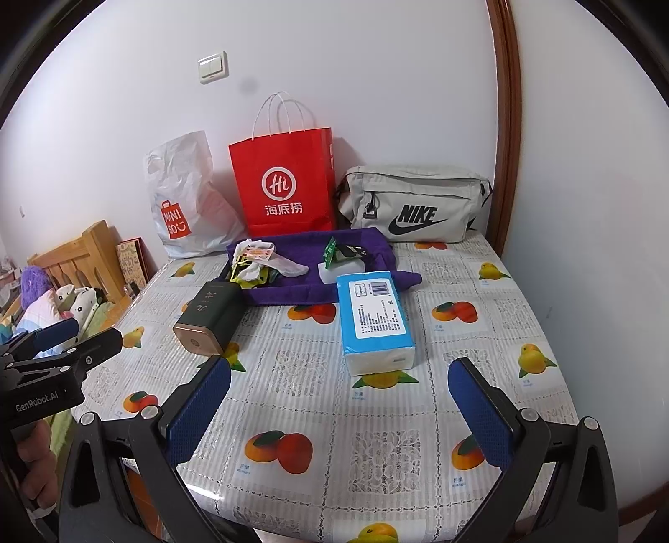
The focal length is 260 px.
- From the camera's point of view, which is nearer: the point at (127, 310) or the point at (336, 119)?
- The point at (127, 310).
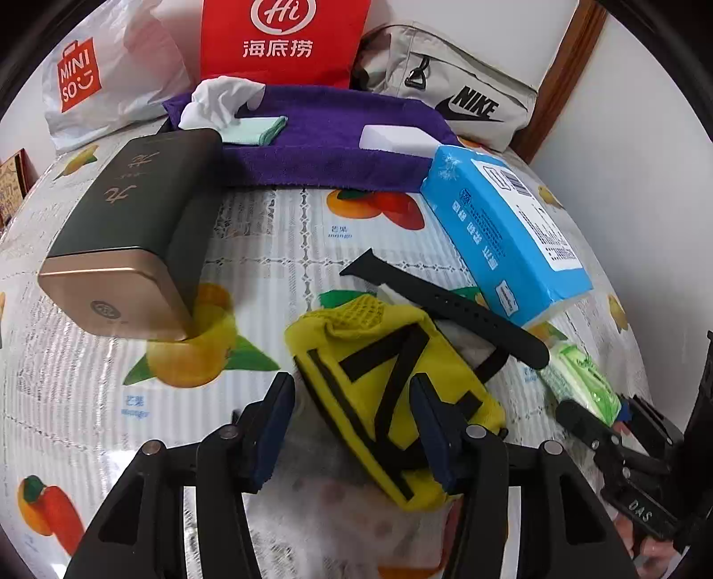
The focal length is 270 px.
- From the camera's point of view, which is nearer: the point at (455, 304) or the point at (384, 418)?
- The point at (384, 418).
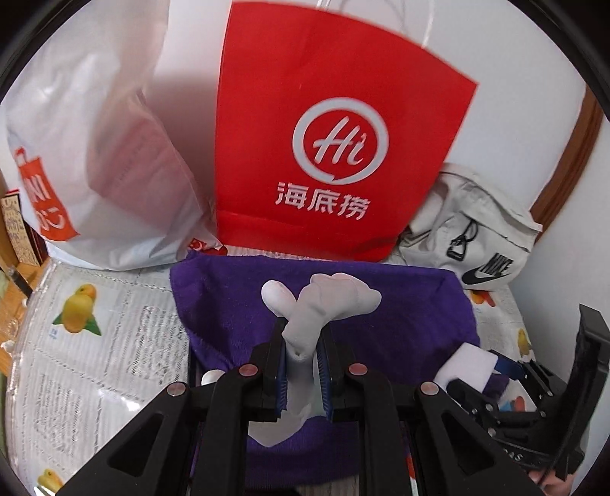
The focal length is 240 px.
- From the camera's point of view, which is nearer: the point at (163, 177) or the point at (341, 400)?
- The point at (341, 400).
